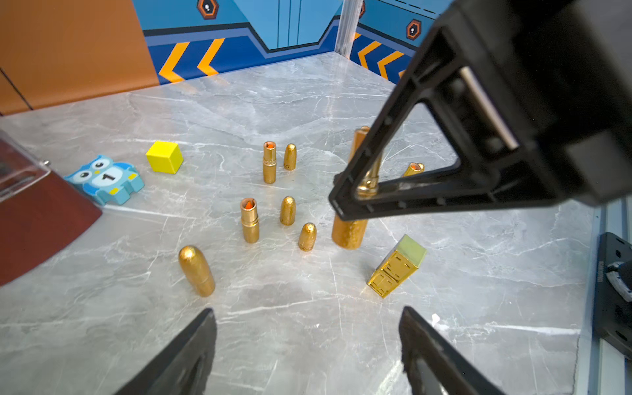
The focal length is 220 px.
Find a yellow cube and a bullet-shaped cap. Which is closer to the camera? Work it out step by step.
Yellow cube: at (165, 159), depth ≈ 28.9 cm
Bullet-shaped cap: at (308, 233), depth ≈ 24.3 cm
Compare the depths: 24.3 < 28.9
Closer: bullet-shaped cap
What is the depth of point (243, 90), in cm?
48.1
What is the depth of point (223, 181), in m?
0.314
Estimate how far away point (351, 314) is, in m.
0.228
